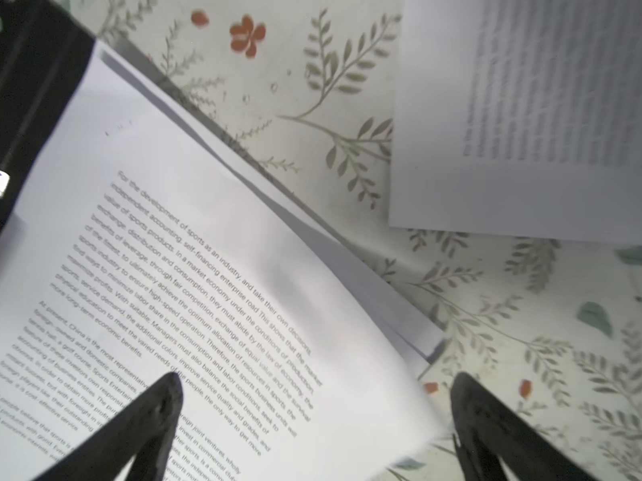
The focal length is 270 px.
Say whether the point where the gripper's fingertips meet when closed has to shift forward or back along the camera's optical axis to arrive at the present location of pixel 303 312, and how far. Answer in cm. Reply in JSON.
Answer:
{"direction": "forward", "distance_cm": 4.6}

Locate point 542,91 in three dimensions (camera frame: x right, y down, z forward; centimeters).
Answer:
(10.0, -6.3, 12.2)

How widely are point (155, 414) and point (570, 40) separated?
20.6 centimetres

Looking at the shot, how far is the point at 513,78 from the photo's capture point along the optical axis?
121mm

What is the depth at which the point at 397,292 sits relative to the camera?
0.454 feet

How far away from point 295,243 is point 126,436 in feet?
0.292

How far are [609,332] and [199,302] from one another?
8.30 inches

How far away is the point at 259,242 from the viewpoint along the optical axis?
136 mm

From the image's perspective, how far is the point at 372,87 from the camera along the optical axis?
12.4 cm

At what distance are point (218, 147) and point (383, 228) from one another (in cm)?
8.9

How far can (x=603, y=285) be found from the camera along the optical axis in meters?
0.135

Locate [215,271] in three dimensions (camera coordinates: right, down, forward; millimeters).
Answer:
(-55, 15, 139)

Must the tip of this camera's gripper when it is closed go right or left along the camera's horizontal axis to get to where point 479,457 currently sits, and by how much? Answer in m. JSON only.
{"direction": "right", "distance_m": 0.051}

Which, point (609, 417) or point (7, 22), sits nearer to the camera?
point (7, 22)

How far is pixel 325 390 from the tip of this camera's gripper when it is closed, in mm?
59

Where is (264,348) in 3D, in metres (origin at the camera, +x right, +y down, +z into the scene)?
(-0.031, 0.054, 0.145)

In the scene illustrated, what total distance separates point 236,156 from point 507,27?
0.439 ft

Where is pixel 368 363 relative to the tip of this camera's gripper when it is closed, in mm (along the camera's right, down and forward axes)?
(27, 13, 49)

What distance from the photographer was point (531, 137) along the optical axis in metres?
0.125

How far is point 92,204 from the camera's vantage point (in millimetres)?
135

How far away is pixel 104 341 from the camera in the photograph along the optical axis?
0.148 meters

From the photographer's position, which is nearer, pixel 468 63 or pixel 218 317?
pixel 468 63

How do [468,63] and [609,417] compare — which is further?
[609,417]

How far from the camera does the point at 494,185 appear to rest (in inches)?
5.07

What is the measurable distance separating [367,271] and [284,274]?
0.139ft
